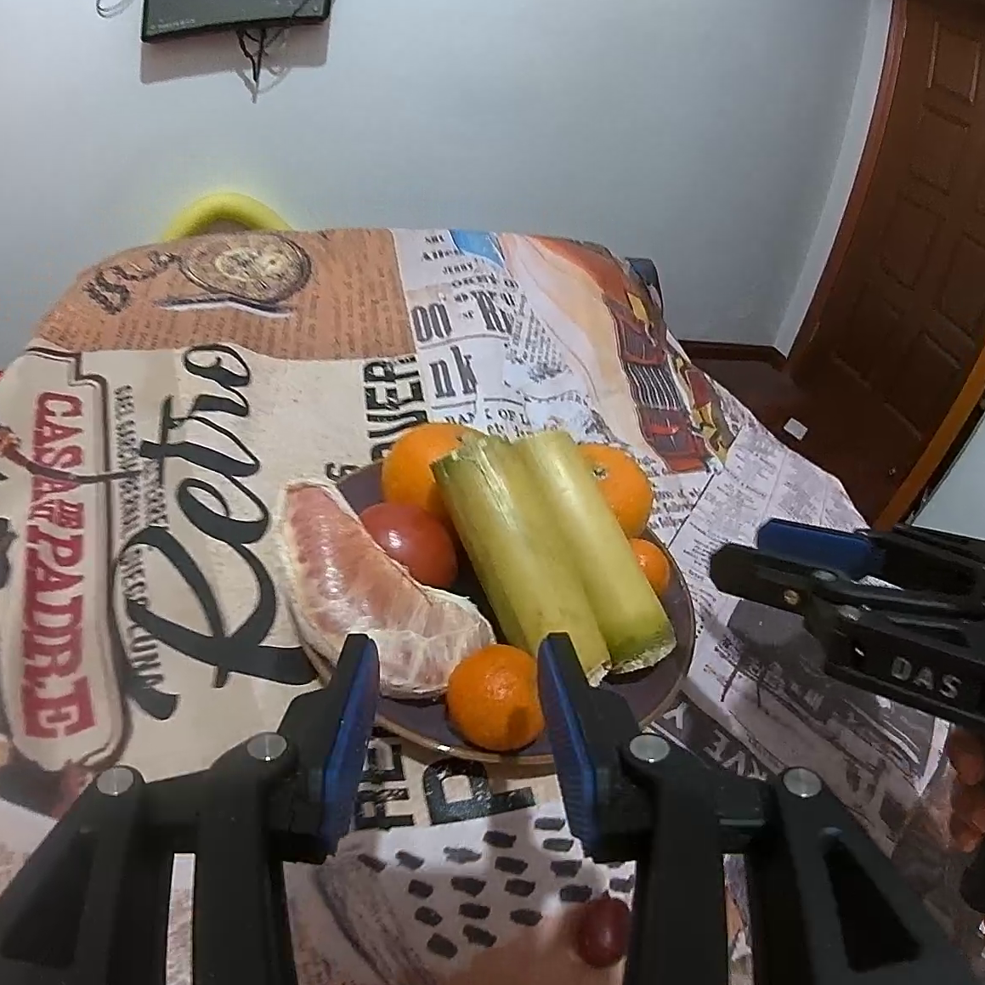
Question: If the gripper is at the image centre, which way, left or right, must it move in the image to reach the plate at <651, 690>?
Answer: Right.

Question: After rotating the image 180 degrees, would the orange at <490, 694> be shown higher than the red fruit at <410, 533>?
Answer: Yes.

